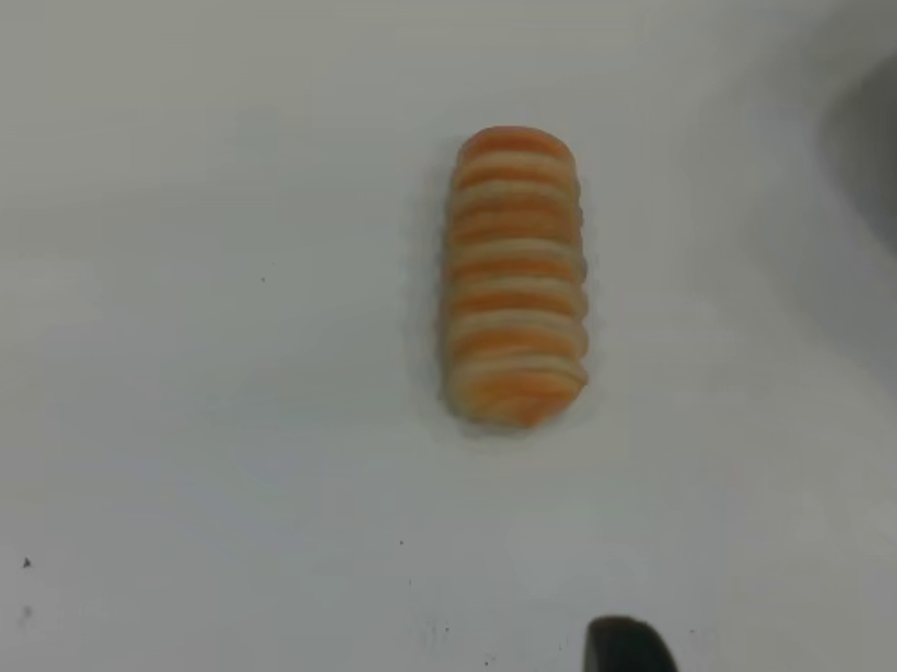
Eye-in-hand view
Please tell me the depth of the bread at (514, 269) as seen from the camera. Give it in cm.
49.3 centimetres

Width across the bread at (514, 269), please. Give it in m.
0.062 metres

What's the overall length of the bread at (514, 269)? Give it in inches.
5.5 inches

